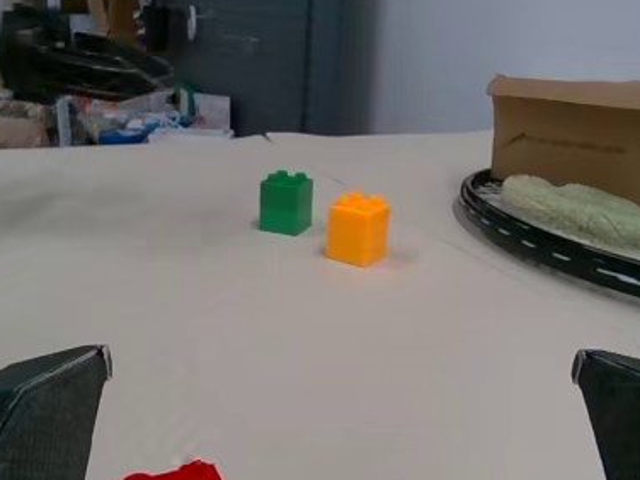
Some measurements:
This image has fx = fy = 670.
How about the orange-yellow cube at <356, 235>, does it exceed 6 centimeters across? (yes/no)
no

Jaw opening for the green cube at <285, 193>? A rough figure will do.
4 centimeters

How far is the green cube at <285, 193> from where the picture was taken? A rough figure will do.
I'd estimate 49 centimeters.

